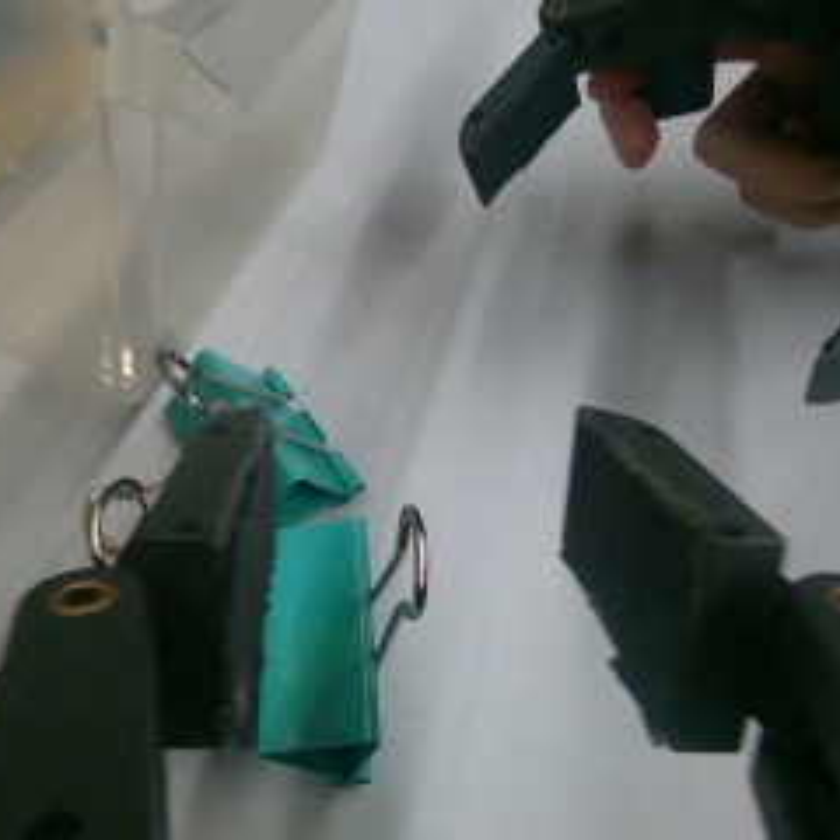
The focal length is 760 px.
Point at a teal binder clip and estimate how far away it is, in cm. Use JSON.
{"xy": [323, 659], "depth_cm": 12.7}
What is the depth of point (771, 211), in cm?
23.7
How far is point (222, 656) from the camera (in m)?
0.074
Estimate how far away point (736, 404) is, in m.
0.222
